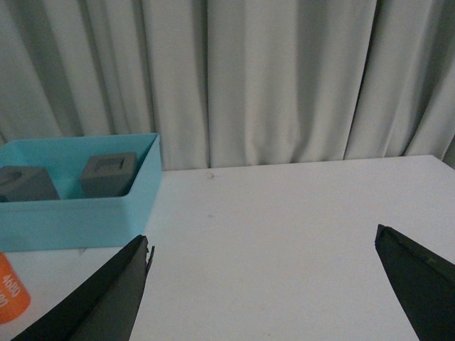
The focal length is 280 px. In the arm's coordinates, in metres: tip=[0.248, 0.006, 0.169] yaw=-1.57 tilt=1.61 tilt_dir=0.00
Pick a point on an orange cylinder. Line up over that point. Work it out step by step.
Orange cylinder: pixel (15, 298)
Where the gripper would land: below the image
Error right in the image ≈ -0.282 m
Error up in the image ≈ 0.160 m
Image right, in the arm's axes = (cos(yaw), sin(yaw)) = (cos(-1.57), sin(-1.57)) = (0.001, -1.000)
Image up, in the arm's axes = (-sin(yaw), cos(yaw)) = (1.000, 0.001)
Move = error right * image right + error up * image up = -0.282 * (0.001, -1.000) + 0.160 * (1.000, 0.001) = (0.160, 0.282) m
Goal = tip + move = (0.248, 0.006) + (0.160, 0.282) = (0.408, 0.288) m
Distance to move = sqrt(0.160^2 + 0.282^2) = 0.324 m
Lined up before the move (within 0.02 m)? 0.324 >= 0.02, so no
